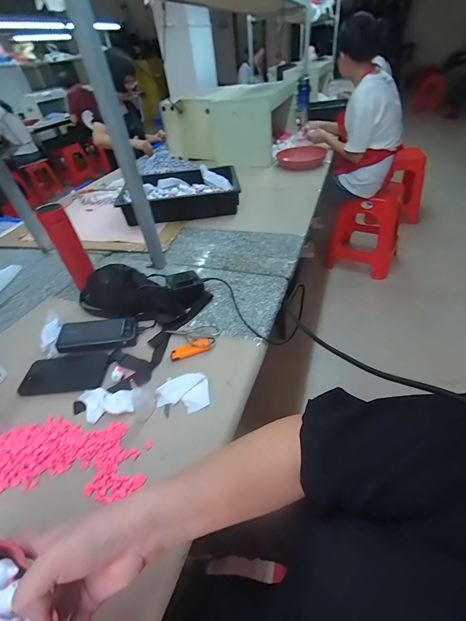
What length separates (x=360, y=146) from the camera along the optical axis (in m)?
1.46

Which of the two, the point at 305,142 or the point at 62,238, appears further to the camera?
the point at 305,142

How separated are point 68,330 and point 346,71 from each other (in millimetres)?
1796

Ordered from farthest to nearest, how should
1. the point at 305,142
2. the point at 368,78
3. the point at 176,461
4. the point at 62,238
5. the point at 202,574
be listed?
1. the point at 305,142
2. the point at 368,78
3. the point at 62,238
4. the point at 202,574
5. the point at 176,461

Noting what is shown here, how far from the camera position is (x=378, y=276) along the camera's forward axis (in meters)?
1.92

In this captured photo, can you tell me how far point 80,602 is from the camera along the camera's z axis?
238 millimetres

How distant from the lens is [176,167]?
163.4 centimetres

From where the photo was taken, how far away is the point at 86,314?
2.340ft

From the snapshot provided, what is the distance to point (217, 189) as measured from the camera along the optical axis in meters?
1.10

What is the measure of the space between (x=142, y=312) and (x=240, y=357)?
0.29 metres

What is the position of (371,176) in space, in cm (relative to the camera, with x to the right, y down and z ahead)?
(70.6, -68.4, 145.7)

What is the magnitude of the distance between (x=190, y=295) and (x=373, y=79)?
4.943 feet

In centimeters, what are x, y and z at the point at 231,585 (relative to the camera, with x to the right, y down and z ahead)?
(-0.3, 46.2, 48.0)

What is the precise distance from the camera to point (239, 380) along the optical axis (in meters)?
0.52

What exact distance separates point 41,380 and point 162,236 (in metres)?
0.60

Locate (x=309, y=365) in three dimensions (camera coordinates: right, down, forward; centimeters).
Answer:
(39.5, 28.2, 146.5)

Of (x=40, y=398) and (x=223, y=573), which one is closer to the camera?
(x=223, y=573)

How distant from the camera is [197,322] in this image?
2.121 feet

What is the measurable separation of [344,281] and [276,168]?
2.844 ft

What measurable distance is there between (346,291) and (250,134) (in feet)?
3.56

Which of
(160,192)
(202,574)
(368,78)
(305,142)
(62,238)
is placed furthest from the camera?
(305,142)

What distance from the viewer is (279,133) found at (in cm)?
189.6

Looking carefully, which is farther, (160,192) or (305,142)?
(305,142)
